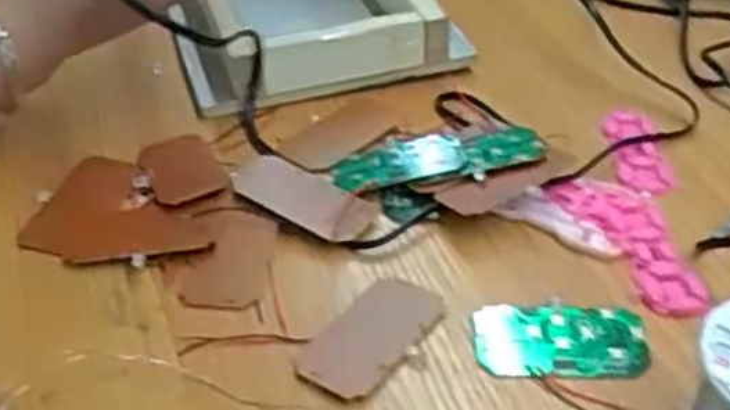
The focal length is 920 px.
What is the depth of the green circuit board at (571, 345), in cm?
40.3
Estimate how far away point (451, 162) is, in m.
0.502
